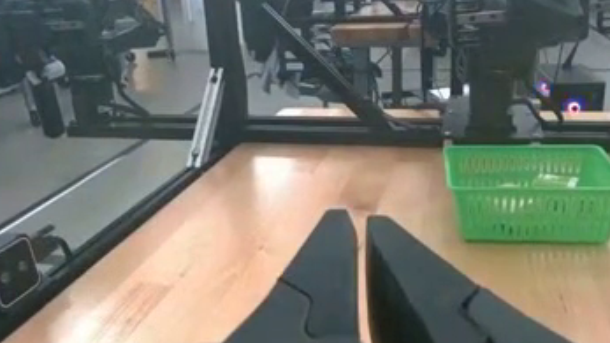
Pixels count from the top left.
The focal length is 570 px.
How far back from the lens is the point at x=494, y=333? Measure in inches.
2.5 in
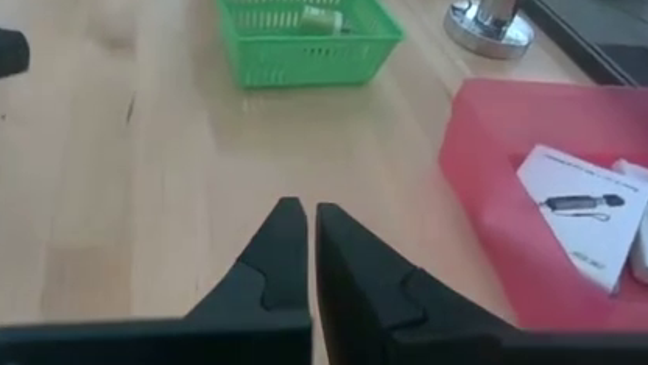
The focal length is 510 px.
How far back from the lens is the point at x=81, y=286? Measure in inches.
10.7 in
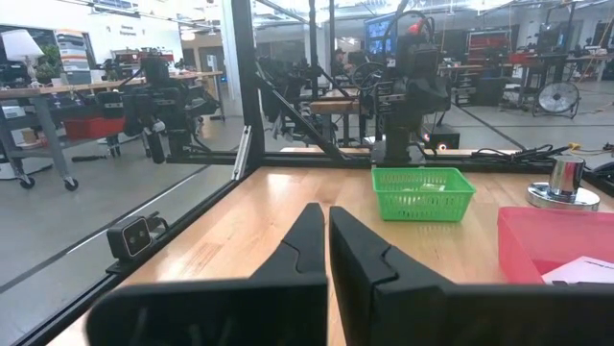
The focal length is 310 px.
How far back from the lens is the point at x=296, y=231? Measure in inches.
3.2 in
